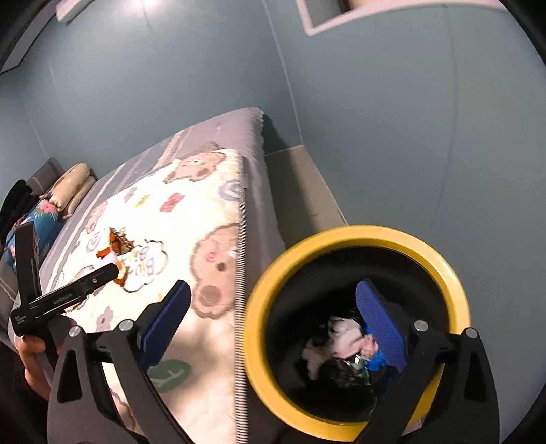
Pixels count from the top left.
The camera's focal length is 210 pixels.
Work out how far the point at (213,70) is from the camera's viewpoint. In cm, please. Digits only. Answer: 122.9
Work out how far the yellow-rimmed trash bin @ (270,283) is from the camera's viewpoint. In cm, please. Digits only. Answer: 25.8
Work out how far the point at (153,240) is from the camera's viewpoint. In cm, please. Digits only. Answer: 45.0
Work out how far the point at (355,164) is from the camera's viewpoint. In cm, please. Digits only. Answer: 66.2
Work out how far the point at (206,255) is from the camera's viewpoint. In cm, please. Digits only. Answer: 36.0
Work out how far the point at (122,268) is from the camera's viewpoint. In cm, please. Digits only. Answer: 40.0
